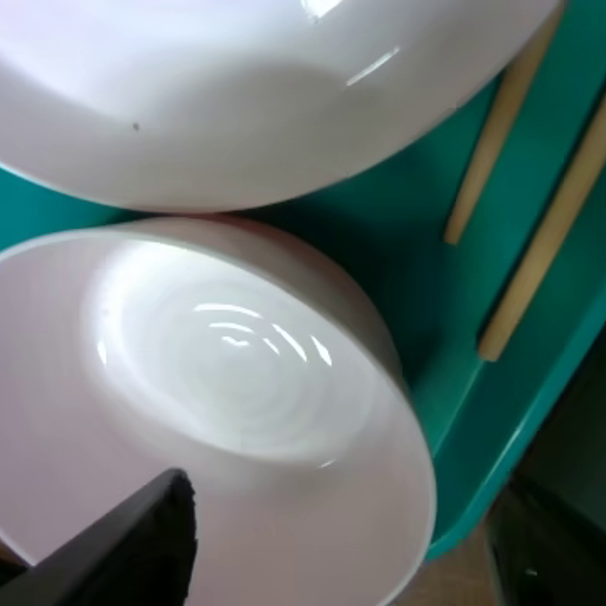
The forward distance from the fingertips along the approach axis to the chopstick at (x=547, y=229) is 5.4 centimetres.
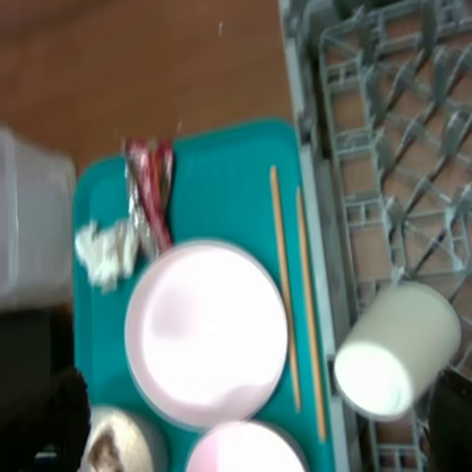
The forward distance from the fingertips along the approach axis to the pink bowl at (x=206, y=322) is 30.3 centimetres.
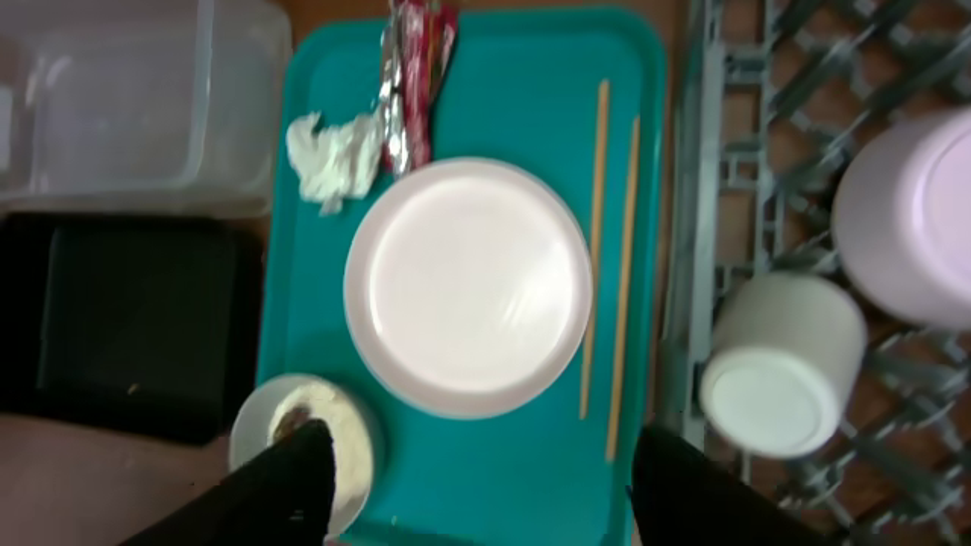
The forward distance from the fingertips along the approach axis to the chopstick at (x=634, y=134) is 28.7 centimetres.
